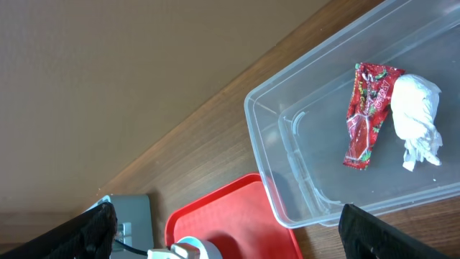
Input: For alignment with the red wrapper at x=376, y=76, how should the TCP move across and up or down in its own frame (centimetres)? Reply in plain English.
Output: Slide 18.8 centimeters right and 0.9 centimeters up.
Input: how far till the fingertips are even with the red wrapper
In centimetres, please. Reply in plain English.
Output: The red wrapper is 22.6 centimeters ahead.
